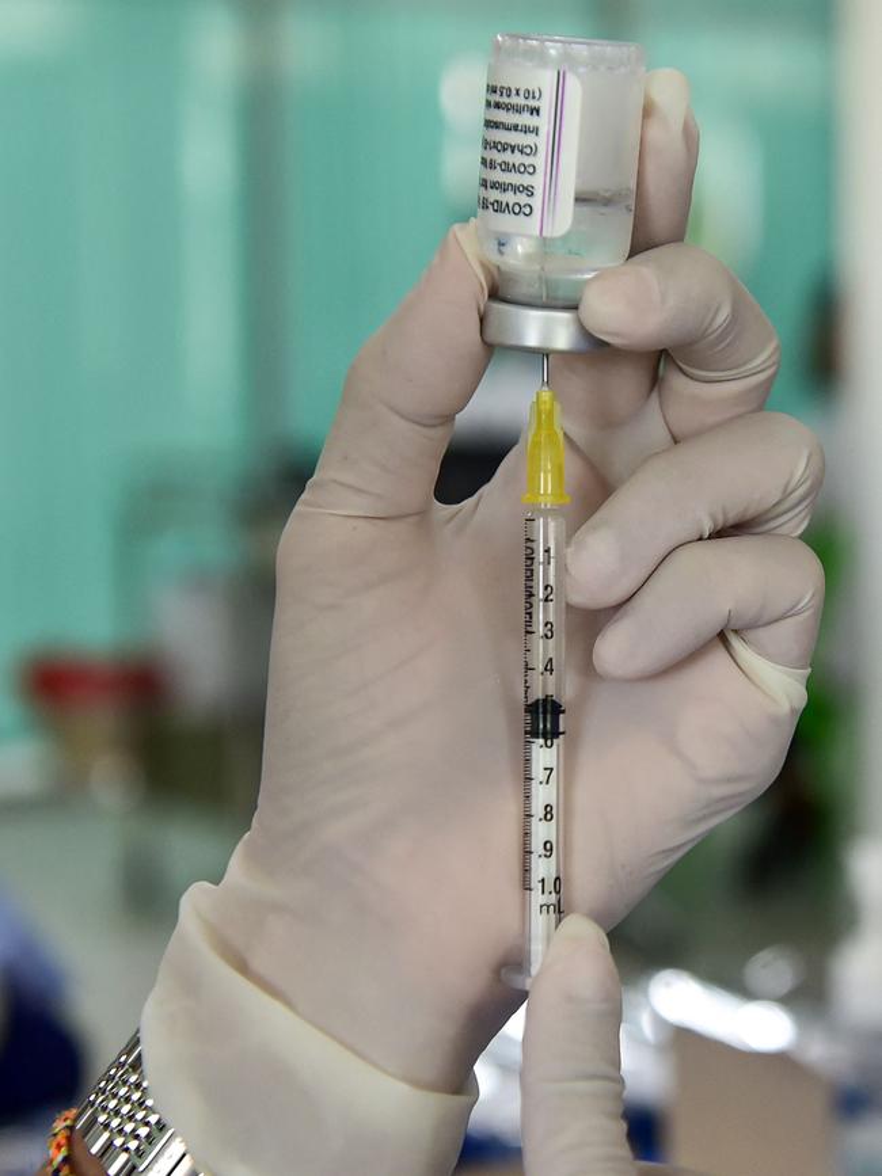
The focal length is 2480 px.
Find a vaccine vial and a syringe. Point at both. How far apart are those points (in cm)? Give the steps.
Vaccine vial: at (559, 164), depth ≈ 36.7 cm
Syringe: at (540, 685), depth ≈ 40.5 cm
Difference in the image plane ≈ 7.9 cm
Depth difference = 40.5 - 36.7 = 3.8 cm
Straight-line distance = sqrt(difference in the image plane^2 + depth difference^2) = sqrt(7.9^2 + 3.8^2) = 8.8 cm
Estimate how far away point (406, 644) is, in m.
0.412
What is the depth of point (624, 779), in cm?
40.8
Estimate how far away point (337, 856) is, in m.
0.409
